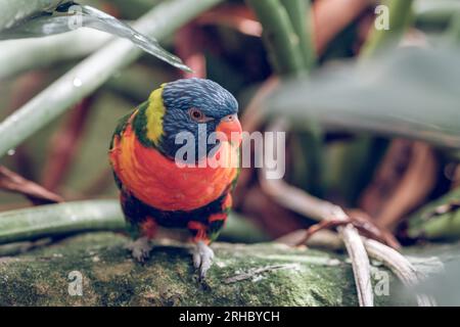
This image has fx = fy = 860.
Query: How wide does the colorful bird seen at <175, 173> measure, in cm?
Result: 9.8
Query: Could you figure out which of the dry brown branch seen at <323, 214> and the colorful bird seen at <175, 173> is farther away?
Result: dry brown branch
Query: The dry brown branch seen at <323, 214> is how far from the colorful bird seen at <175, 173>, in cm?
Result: 19.4
